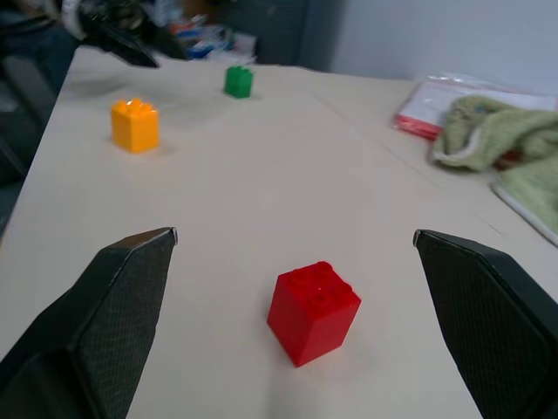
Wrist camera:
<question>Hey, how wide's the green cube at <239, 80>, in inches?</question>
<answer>1.5</answer>
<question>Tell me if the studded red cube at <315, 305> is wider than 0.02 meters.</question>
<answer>yes</answer>
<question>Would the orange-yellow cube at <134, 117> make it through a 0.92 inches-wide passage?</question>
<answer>no</answer>
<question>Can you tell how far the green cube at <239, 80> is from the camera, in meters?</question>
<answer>0.509</answer>
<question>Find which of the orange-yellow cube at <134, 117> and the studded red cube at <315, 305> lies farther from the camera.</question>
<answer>orange-yellow cube</answer>
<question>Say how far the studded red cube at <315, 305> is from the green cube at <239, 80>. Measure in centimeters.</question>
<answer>42.6</answer>
